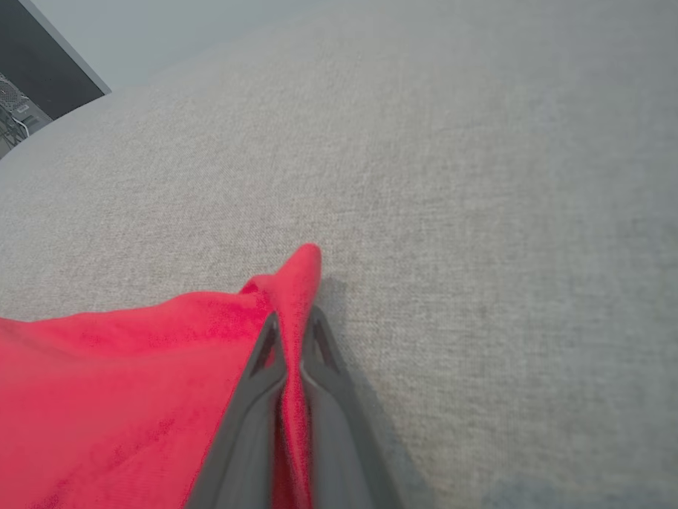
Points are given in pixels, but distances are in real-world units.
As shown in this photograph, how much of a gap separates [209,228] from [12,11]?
1353 mm

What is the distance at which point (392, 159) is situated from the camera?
0.139 m

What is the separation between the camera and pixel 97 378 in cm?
11.6

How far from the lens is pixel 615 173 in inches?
4.25

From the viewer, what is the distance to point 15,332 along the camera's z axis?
14.7 centimetres

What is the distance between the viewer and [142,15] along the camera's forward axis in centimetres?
56.3

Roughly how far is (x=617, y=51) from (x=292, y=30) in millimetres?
178

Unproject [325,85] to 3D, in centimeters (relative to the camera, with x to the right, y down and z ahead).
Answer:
(-0.7, -8.1, 18.3)

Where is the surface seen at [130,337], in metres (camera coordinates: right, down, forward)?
(-0.078, 0.031, 0.125)

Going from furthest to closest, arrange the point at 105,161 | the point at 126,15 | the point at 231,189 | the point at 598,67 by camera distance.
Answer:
the point at 126,15, the point at 105,161, the point at 231,189, the point at 598,67

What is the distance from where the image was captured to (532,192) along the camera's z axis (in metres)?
0.113

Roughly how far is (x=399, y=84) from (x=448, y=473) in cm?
14.3

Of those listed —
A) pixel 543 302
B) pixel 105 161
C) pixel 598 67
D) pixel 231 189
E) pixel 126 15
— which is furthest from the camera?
pixel 126 15

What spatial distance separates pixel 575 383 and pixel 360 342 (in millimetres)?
51

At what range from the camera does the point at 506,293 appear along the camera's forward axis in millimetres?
100

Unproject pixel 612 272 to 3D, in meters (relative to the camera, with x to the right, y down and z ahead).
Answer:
(0.065, 0.005, 0.095)

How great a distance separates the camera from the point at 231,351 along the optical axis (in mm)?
107

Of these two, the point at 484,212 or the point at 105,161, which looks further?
the point at 105,161

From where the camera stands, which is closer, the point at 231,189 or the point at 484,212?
the point at 484,212

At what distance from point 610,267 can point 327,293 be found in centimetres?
7.3

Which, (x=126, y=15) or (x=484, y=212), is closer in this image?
(x=484, y=212)

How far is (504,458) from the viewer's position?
82 mm

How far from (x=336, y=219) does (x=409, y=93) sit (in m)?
0.063
